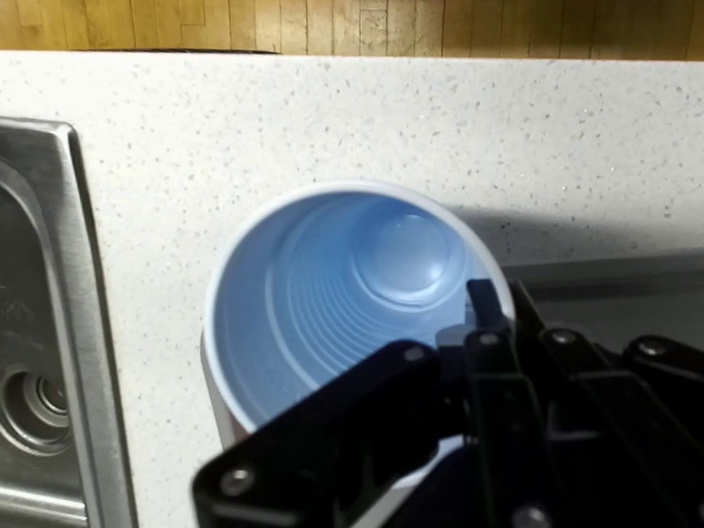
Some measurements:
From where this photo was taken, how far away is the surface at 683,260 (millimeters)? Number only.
267
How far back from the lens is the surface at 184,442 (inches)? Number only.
15
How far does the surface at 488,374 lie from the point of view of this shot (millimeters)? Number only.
107
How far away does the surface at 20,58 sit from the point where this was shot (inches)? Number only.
13
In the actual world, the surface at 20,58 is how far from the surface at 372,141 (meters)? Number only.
0.22
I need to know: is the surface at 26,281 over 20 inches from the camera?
no
